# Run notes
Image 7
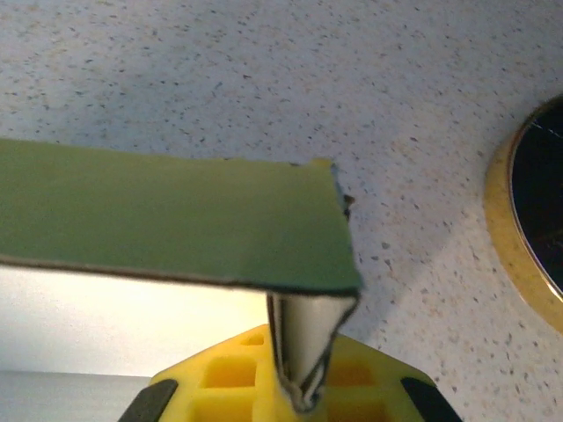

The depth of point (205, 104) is 0.209 m.
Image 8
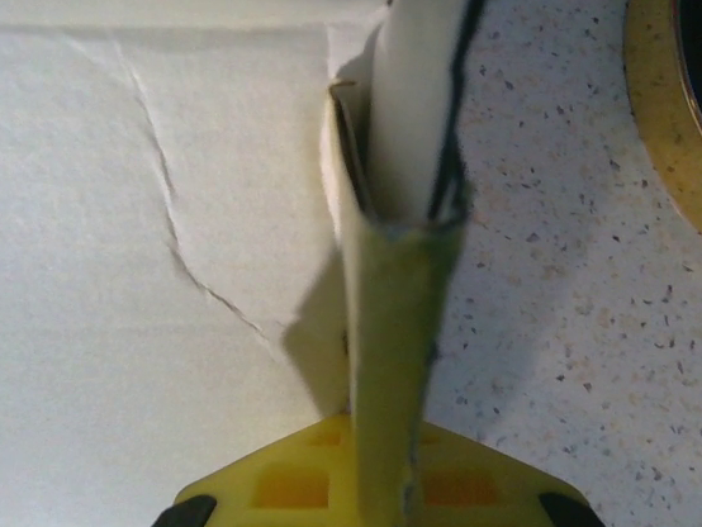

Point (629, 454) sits 0.138 m from the camera.
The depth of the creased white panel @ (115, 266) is 0.129 m.
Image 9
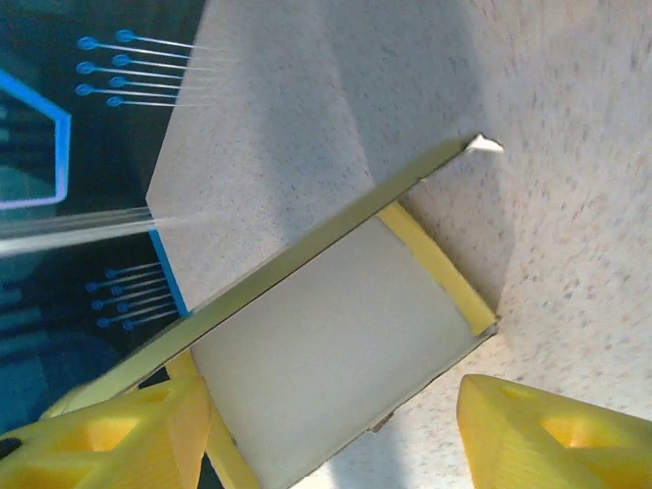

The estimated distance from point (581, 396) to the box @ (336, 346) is 0.157 m.
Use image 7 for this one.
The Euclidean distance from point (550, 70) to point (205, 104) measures 0.227 m.
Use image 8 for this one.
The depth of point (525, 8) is 0.147 m.
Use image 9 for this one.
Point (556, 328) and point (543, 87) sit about 0.146 m from each other.
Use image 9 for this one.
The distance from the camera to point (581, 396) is 0.245 m.
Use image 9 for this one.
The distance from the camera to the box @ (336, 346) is 0.280 m.
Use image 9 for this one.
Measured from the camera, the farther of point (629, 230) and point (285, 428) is point (285, 428).
